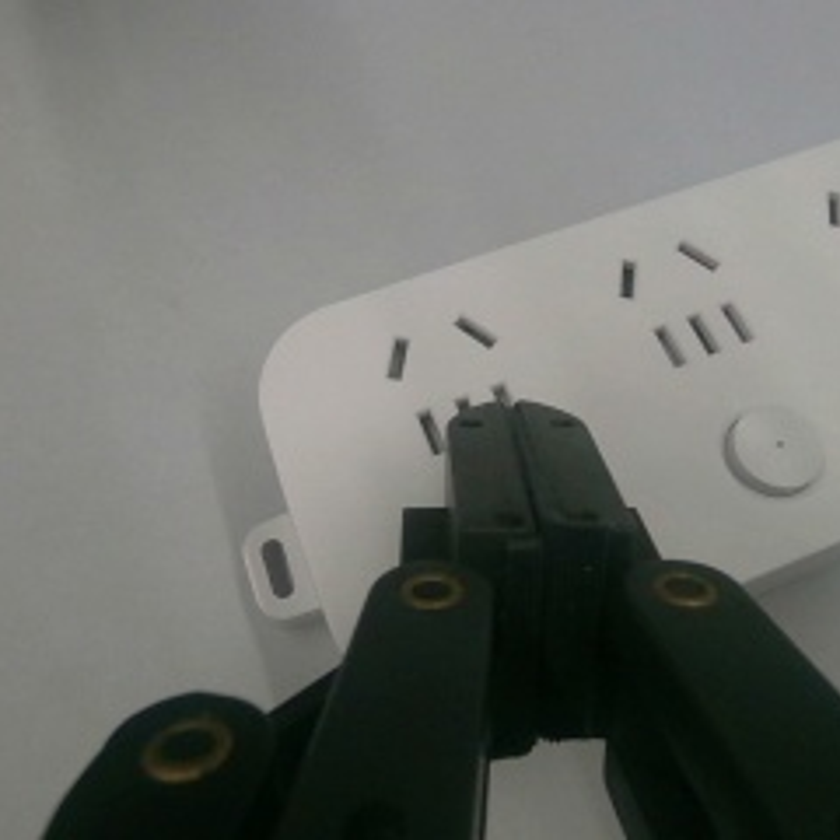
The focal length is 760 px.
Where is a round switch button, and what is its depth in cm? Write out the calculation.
Location: (775, 449)
Edges: (726, 451), (820, 451)
Span in pixels = 820 - 726 = 94 px
True span: about 1.5 cm
Distance from the camera = focal length * true span / span in pixels = 760 * 1.5 / 94 = 12.1 cm
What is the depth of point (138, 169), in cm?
18.2
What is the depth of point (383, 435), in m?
0.120
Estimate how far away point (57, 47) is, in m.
0.198
